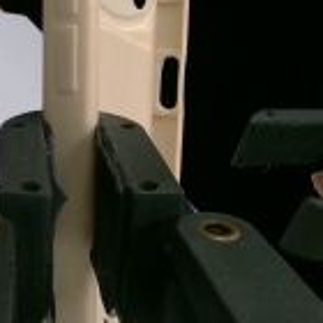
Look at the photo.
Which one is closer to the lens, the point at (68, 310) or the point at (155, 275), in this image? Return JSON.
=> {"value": "point at (155, 275)"}
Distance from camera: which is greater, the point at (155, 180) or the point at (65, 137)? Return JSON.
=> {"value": "point at (65, 137)"}
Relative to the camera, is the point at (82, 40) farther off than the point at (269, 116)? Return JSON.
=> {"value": false}
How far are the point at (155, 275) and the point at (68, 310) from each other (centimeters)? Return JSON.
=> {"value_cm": 3.2}
